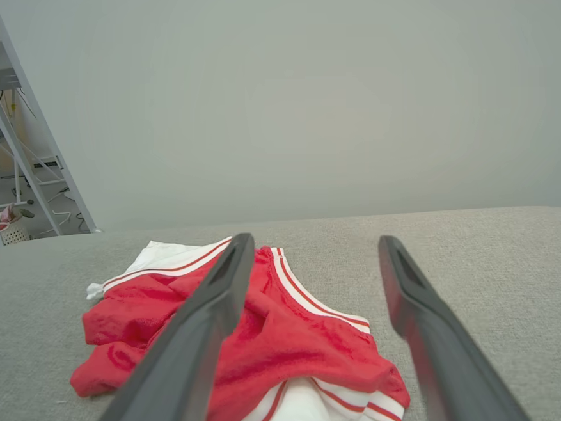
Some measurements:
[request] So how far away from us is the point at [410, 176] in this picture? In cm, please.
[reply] around 62.7 cm
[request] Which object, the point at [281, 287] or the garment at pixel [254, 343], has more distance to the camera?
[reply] the point at [281, 287]
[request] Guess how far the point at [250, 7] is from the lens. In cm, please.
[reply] around 56.5 cm
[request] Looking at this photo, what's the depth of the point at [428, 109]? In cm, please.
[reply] around 56.5 cm
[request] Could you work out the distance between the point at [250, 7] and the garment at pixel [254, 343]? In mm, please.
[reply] around 583 mm
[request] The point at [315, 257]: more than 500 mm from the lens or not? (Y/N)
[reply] N
